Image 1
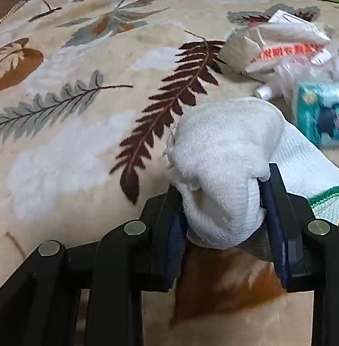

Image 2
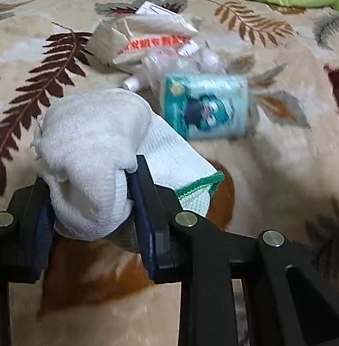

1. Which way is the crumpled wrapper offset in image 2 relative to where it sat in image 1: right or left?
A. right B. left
B
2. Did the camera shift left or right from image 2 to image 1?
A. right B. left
B
